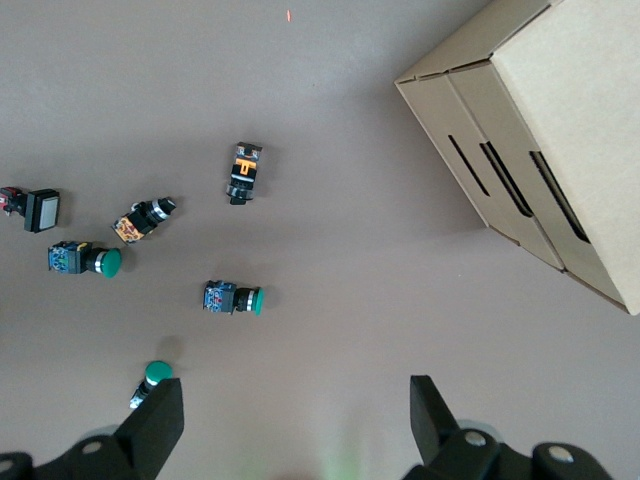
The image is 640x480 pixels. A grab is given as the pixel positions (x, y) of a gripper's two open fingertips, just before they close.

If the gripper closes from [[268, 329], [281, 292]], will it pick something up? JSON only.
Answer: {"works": false, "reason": "misses"}

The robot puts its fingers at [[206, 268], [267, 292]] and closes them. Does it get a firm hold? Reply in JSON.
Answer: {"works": false, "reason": "slips"}

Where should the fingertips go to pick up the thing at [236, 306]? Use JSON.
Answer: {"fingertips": [[230, 316], [235, 273]]}

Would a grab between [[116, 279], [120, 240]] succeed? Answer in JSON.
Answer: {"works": true}

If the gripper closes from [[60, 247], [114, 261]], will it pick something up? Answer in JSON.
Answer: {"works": false, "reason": "too_narrow"}

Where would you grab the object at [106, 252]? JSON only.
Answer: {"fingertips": [[89, 235], [90, 274]]}

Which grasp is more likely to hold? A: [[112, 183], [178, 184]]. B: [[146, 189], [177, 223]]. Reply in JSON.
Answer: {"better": "B", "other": "misses"}

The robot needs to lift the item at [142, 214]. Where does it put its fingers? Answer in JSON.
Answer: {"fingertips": [[130, 197], [163, 231]]}

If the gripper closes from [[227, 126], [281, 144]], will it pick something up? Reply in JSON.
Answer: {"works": false, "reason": "slips"}

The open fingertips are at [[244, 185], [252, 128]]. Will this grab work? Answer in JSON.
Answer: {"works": false, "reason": "finger_hits_object"}

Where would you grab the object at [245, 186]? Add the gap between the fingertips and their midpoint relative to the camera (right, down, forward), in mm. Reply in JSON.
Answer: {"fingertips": [[225, 170], [264, 178]], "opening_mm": 50, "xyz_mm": [-98, -85, 493]}

